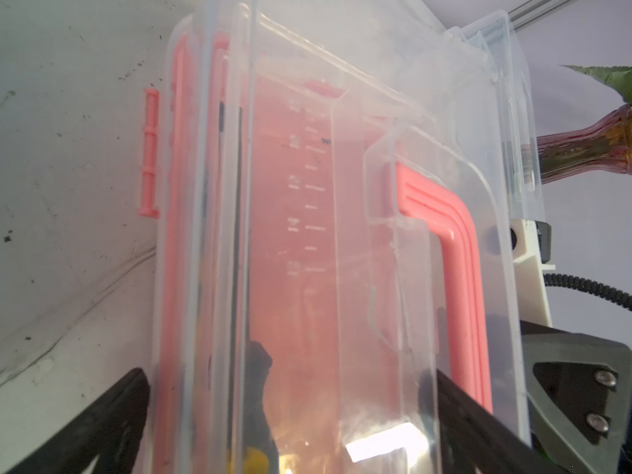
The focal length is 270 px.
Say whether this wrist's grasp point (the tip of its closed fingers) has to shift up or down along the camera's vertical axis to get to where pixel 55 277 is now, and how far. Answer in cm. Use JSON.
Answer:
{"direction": "up", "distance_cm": 3.0}

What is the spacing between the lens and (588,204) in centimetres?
56.5

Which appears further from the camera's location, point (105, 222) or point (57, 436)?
point (105, 222)

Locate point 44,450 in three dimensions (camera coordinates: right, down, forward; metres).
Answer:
(-0.062, 0.046, 0.055)

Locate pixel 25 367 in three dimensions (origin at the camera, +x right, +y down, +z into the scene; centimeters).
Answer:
(-13.3, 5.6, 10.8)

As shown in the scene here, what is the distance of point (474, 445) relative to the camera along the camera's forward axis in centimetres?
7.4

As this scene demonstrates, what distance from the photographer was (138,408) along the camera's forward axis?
0.083 metres

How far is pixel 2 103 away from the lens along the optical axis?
0.107 m

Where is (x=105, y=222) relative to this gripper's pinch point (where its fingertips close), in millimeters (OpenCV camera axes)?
(-105, -56, 38)

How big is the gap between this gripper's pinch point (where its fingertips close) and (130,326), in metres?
0.103

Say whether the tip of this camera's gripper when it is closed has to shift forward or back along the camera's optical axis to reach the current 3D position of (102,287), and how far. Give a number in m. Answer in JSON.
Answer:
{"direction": "forward", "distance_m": 0.035}

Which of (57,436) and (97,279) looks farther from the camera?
(97,279)

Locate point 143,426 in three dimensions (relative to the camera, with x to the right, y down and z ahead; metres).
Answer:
(-0.060, 0.061, 0.087)

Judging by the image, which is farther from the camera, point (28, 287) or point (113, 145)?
point (113, 145)

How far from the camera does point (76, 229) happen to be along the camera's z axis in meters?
0.124

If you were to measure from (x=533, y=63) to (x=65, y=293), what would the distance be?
83.8 cm

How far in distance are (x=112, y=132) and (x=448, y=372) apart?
0.199 metres

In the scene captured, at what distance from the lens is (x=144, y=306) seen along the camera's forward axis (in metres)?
0.144

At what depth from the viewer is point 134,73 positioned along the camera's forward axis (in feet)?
0.481

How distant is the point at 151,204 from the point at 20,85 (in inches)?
3.00

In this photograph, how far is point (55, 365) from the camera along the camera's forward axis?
115mm

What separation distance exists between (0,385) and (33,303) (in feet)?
0.109

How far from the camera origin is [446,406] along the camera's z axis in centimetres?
8.5

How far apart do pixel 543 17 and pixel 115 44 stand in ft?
2.628

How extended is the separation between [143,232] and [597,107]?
30.58 inches
